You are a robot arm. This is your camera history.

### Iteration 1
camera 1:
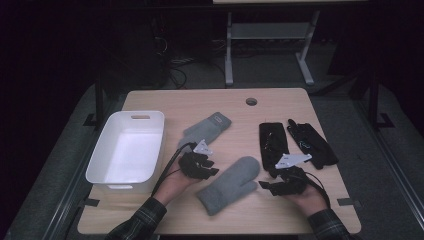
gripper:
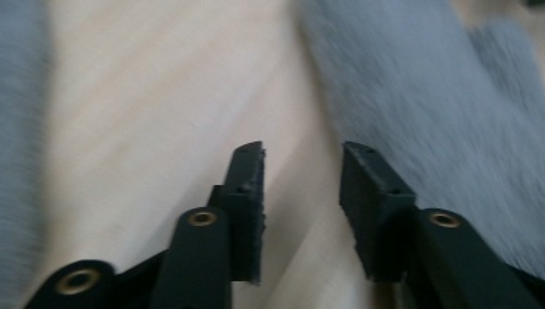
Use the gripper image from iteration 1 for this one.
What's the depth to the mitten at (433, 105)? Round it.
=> 5 inches

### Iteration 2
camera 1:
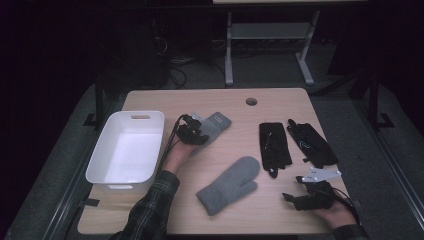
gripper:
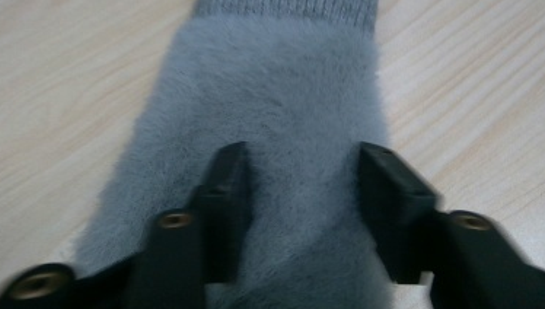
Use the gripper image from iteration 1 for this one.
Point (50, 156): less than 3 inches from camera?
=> no

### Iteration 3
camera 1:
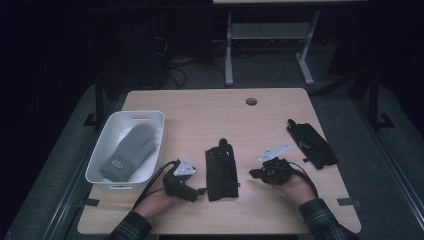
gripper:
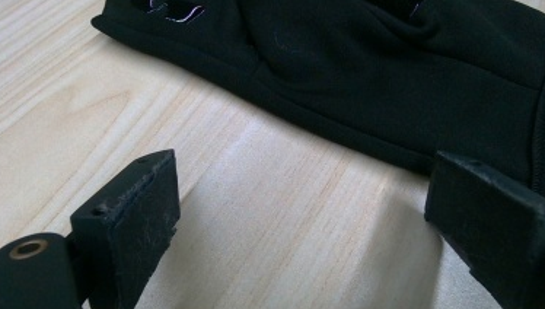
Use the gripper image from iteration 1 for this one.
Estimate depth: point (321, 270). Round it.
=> 5 inches
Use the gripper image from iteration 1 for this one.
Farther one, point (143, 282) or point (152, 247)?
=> point (152, 247)
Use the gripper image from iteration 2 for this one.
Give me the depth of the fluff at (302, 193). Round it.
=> 4 inches
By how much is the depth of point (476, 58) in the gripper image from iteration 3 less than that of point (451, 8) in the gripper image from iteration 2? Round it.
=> 2 inches
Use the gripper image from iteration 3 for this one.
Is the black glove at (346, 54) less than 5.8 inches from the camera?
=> yes
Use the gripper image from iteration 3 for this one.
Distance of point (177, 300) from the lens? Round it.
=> 4 inches
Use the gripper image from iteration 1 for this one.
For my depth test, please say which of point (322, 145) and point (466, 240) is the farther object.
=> point (322, 145)
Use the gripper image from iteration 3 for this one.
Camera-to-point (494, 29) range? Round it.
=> 5 inches
